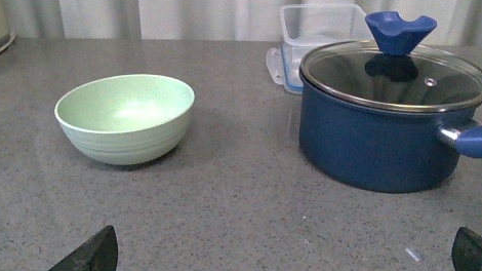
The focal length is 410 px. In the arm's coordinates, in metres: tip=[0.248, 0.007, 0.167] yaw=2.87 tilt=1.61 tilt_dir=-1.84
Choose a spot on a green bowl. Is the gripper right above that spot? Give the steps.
Green bowl: at (124, 117)
Where the gripper would land: below the image
Error right in the image ≈ -0.148 m
Error up in the image ≈ 0.344 m
Image right, in the arm's axes = (cos(yaw), sin(yaw)) = (cos(2.87), sin(2.87)) = (-0.963, 0.268)
Image up, in the arm's axes = (-sin(yaw), cos(yaw)) = (-0.268, -0.963)
Move = error right · image right + error up · image up = -0.148 · (-0.963, 0.268) + 0.344 · (-0.268, -0.963) = (0.050, -0.371) m
Target = tip + move = (0.248, 0.007) + (0.050, -0.371) = (0.298, -0.364) m
Length of the move = √(0.050² + (-0.371)²) = 0.374 m
Lined up (within 0.02 m)? 0.374 ≥ 0.02, so no
